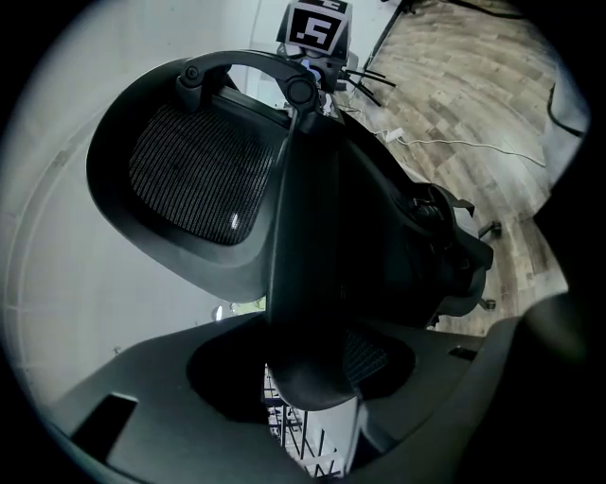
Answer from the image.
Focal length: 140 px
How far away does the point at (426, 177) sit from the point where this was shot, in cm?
82.0
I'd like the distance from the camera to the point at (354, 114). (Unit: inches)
74.0
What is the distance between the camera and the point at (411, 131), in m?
0.903
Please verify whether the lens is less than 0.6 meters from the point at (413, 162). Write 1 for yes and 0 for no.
0
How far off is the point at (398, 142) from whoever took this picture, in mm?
1069
